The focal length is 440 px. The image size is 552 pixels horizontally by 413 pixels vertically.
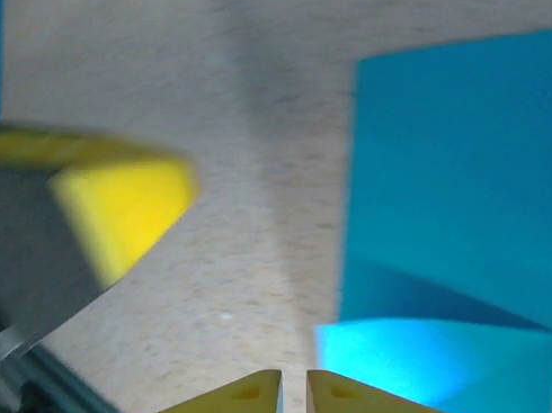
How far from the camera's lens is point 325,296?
226 mm

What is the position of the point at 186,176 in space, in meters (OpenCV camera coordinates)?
(-0.028, -0.009, 0.140)

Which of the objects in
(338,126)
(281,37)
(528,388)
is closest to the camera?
(528,388)

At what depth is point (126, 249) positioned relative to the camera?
0.125 meters

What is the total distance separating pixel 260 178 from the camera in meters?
0.260

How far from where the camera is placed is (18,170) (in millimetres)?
112

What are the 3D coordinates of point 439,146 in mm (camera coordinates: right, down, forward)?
(69, -25, 186)

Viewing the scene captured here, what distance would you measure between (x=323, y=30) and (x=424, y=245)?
0.399ft

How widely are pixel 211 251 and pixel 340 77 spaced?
138 mm

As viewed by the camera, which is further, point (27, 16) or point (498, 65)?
point (27, 16)

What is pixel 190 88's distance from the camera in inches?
12.14

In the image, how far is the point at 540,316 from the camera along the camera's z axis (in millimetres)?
157

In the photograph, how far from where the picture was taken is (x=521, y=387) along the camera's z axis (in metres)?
0.161

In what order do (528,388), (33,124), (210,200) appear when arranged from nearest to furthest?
(528,388)
(210,200)
(33,124)

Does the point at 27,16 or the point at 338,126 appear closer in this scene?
the point at 338,126

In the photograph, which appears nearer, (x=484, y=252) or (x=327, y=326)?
(x=484, y=252)

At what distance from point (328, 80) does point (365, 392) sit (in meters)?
0.179

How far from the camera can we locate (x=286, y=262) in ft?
0.802

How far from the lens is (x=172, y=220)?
13.7cm

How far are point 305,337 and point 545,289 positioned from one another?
12.0cm

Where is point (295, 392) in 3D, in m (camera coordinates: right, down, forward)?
(0.011, 0.102, 0.237)

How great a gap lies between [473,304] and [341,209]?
7.6 cm

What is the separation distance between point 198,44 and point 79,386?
1.129 feet
